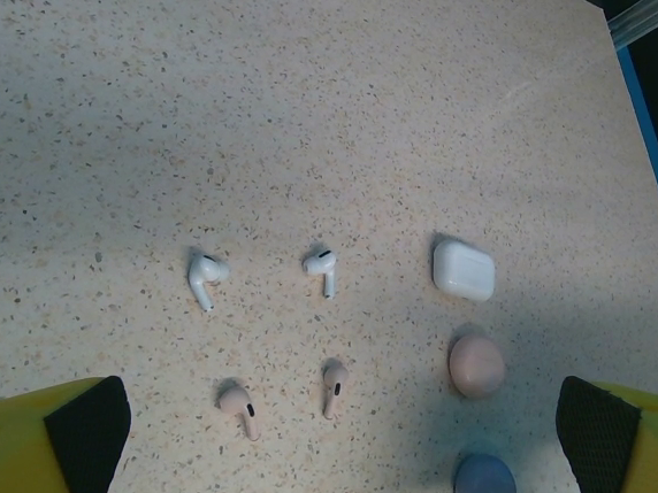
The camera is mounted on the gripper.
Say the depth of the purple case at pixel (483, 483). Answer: 12.5 inches
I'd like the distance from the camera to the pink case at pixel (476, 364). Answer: 13.1 inches
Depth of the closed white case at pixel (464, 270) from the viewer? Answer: 13.8 inches
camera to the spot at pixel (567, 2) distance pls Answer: 24.8 inches
